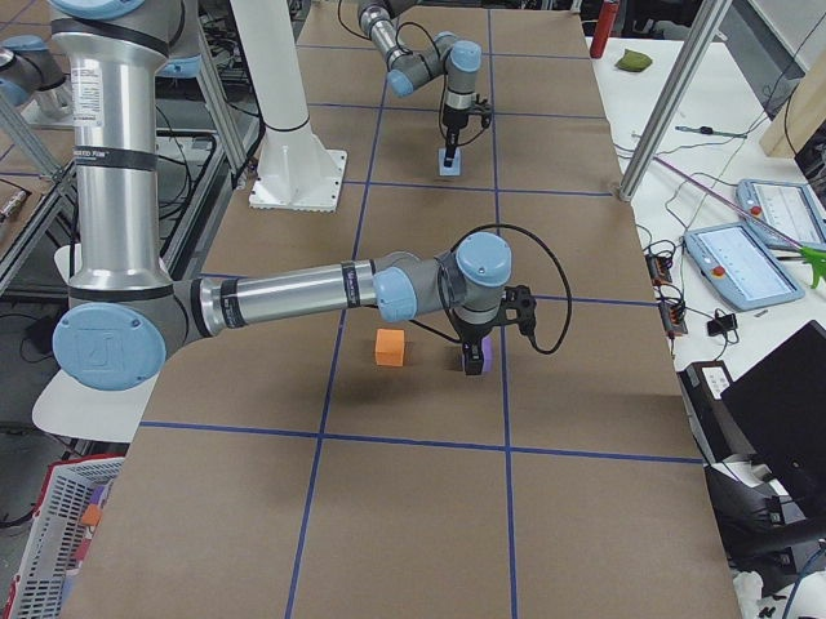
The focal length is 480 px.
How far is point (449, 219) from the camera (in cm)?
139.1
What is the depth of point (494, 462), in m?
0.990
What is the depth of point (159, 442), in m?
1.011
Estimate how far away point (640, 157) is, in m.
1.305
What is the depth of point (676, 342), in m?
1.269
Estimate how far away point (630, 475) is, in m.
0.976
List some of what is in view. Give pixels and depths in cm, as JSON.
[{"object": "red bottle", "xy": [604, 27], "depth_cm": 198.6}, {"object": "reacher grabber stick", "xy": [817, 258], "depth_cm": 133.1}, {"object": "black laptop", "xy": [780, 404], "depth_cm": 86.5}, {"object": "white plastic basket", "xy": [47, 565], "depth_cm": 149.1}, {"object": "aluminium frame post", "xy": [706, 30], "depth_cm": 102.1}, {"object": "white pedestal column", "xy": [294, 169], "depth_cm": 136.4}]
